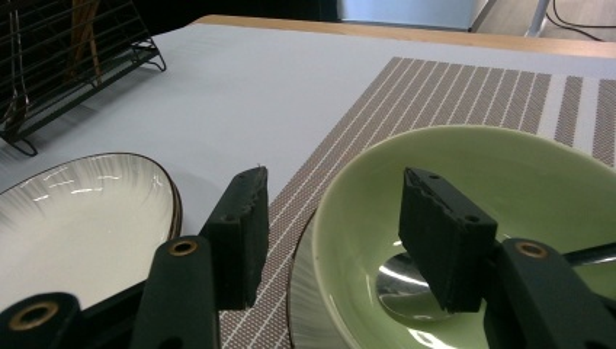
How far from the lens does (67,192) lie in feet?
0.830

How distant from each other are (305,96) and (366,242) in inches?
8.18

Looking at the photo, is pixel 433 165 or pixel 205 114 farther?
pixel 205 114

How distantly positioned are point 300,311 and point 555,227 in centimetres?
12.0

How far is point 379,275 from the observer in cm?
16.1

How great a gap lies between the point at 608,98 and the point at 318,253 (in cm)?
28.6

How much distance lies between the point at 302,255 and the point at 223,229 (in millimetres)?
100

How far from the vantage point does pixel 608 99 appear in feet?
0.824

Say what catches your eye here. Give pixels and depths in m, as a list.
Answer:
- spoon (398, 281): 0.157 m

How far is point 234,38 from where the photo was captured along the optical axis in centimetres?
48.7

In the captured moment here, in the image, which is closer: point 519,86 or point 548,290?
point 548,290

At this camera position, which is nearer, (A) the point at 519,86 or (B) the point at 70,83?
(A) the point at 519,86

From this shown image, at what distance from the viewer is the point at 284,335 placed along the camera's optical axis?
169 millimetres

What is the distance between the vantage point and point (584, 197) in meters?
0.126

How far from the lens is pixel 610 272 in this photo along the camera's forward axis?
0.116m

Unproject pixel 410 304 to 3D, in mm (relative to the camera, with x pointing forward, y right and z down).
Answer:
(149, 49, 62)

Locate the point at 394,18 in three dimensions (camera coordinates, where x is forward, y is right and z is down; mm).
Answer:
(1733, 482, -856)

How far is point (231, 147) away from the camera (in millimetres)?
294
